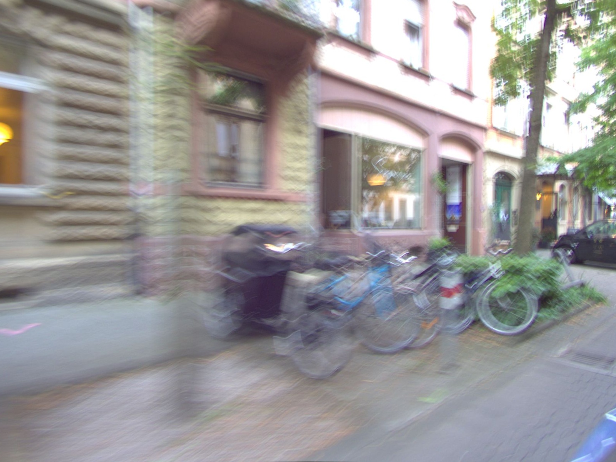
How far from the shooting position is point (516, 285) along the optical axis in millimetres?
5329

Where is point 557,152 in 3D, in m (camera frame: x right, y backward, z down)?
(11.94, -18.11, -3.60)

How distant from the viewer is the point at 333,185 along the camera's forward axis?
583 inches

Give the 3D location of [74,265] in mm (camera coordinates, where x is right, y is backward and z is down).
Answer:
(-3303, -5436, 470)

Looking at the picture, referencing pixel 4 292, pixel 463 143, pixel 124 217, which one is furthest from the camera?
pixel 463 143

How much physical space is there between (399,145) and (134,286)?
8043mm

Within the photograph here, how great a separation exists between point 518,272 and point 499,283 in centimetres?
30

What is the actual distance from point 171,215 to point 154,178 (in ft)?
2.05

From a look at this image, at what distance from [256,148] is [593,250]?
35.8 ft

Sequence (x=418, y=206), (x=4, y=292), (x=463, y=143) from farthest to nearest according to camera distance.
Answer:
(x=463, y=143), (x=418, y=206), (x=4, y=292)

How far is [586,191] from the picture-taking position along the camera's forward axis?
20983 millimetres

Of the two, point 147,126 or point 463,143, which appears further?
point 463,143

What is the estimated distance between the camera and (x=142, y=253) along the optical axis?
19.5ft

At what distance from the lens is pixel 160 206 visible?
241 inches

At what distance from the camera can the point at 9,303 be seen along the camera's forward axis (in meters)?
5.06

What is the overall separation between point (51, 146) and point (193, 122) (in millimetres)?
3652

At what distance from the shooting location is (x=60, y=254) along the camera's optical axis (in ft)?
17.7

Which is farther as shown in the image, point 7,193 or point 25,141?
point 25,141

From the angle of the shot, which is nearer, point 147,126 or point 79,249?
point 79,249

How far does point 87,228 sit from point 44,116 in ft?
5.12

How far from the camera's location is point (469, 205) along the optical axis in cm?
1371

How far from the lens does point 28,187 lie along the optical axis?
17.6 feet

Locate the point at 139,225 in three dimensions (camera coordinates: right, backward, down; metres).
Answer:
(-2.60, -5.93, -0.08)
